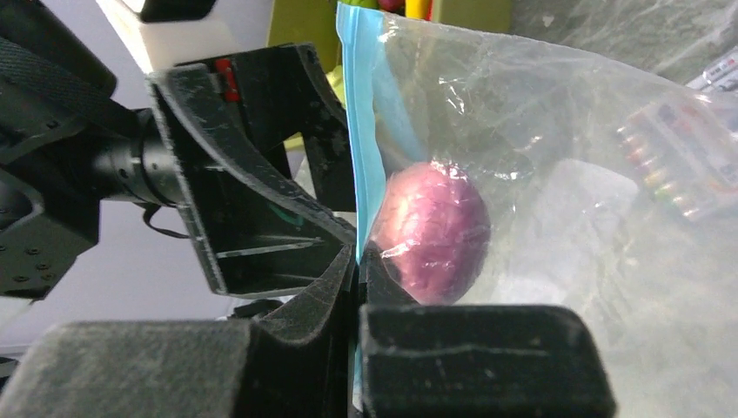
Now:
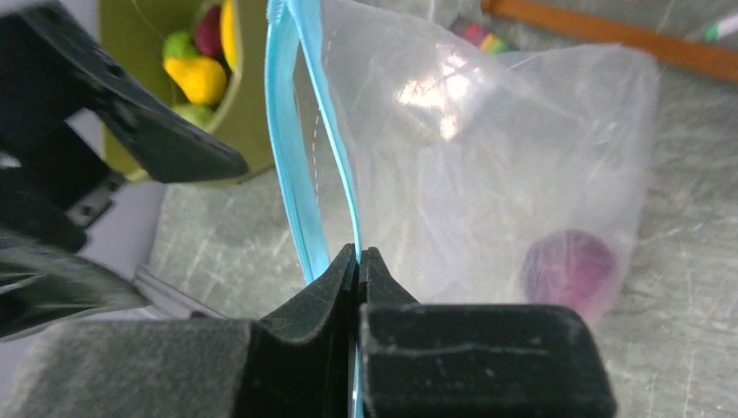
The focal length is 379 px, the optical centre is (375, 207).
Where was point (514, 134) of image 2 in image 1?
out of view
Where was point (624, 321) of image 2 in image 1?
out of view
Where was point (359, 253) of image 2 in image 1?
on the gripper
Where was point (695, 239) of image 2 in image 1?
out of view
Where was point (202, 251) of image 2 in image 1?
hidden
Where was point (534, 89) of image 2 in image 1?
out of view
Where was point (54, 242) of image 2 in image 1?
hidden
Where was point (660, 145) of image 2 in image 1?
out of view
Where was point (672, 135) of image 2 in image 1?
out of view
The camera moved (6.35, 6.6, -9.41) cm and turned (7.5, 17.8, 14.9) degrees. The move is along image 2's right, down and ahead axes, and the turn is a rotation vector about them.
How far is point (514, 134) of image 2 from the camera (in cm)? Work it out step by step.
In image 1: out of view, so can't triangulate
Estimated depth ≈ 35.8 cm
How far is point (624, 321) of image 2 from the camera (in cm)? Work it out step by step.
In image 1: out of view, so can't triangulate
Estimated depth ≈ 33.5 cm
